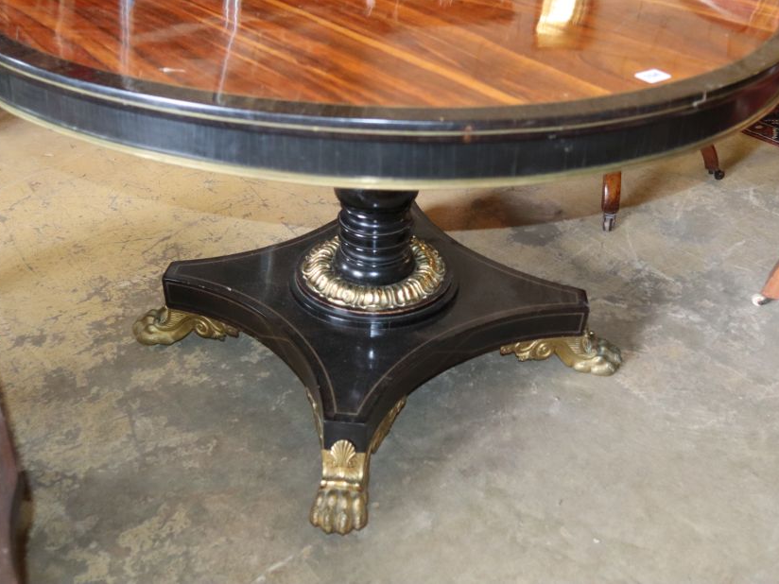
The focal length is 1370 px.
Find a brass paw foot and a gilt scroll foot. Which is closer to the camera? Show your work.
Brass paw foot: at (346, 478), depth ≈ 198.0 cm
Gilt scroll foot: at (571, 352), depth ≈ 229.4 cm
Compare the depths: 198.0 < 229.4
Closer to the camera: brass paw foot
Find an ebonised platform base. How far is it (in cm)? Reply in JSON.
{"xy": [372, 322], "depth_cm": 218.5}
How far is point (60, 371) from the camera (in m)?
2.279
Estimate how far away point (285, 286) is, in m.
2.277
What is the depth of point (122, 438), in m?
2.129
